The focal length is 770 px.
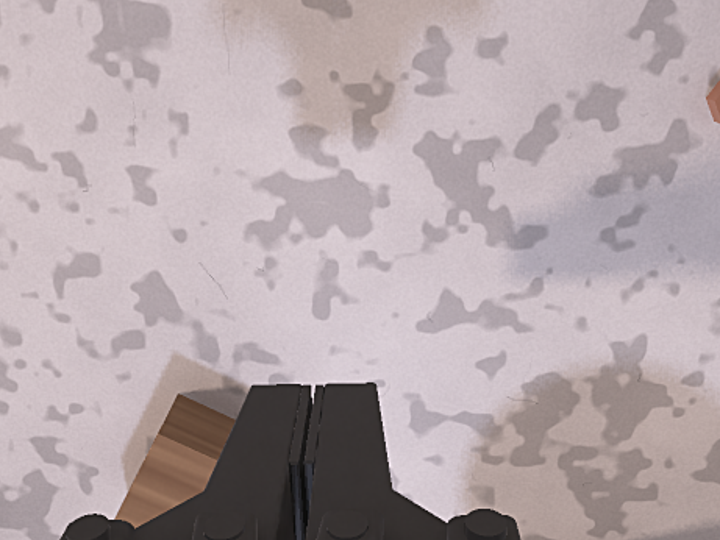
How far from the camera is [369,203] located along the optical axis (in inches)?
6.80

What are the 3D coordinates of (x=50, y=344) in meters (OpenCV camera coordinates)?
(-0.075, 0.018, 0.187)

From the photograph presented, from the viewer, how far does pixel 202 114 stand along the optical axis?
6.57 inches

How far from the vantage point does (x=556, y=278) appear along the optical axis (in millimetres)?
178

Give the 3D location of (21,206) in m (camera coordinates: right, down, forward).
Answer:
(-0.077, -0.014, 0.175)

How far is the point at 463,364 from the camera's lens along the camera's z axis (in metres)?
0.186

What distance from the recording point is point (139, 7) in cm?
15.9

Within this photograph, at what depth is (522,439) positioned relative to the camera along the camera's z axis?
0.634ft

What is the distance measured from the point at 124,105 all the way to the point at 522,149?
0.285 ft

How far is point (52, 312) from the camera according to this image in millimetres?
184

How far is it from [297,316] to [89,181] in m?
0.056

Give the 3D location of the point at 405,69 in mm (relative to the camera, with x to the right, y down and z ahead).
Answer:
(10, -42, 162)

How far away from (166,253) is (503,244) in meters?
0.078

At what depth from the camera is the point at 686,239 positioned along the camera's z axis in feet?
0.570

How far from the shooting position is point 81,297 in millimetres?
183
